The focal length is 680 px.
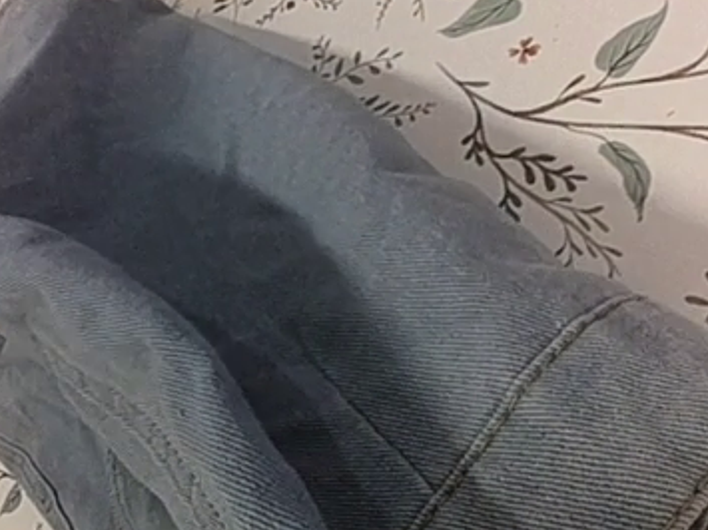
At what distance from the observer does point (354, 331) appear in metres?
0.177

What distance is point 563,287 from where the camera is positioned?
0.485 ft

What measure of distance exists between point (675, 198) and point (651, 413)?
0.078 meters

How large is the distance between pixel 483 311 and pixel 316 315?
53 mm

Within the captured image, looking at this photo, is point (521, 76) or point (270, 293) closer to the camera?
point (270, 293)

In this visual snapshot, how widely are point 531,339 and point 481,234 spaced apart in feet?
0.121

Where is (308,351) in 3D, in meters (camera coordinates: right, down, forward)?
(-0.012, 0.024, 0.184)

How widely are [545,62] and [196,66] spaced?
133mm

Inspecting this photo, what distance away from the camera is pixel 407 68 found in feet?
0.835

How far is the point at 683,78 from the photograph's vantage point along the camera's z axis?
18.6cm

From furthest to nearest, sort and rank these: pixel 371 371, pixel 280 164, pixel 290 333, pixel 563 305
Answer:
pixel 280 164 > pixel 290 333 > pixel 371 371 > pixel 563 305

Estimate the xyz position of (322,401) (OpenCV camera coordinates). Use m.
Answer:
(-0.008, 0.035, 0.172)

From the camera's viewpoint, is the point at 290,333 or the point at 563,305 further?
the point at 290,333

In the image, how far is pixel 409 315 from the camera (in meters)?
0.168

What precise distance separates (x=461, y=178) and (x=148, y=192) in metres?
0.114

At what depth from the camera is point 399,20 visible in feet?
0.866

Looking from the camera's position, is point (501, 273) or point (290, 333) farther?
point (290, 333)

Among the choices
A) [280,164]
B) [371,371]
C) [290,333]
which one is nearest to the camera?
[371,371]

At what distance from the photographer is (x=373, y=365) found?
168mm

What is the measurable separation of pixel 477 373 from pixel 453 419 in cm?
1.1

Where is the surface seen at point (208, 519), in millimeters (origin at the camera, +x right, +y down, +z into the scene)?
(-27, 48, 120)

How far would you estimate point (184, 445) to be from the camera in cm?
12.7

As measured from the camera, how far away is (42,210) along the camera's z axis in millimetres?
252
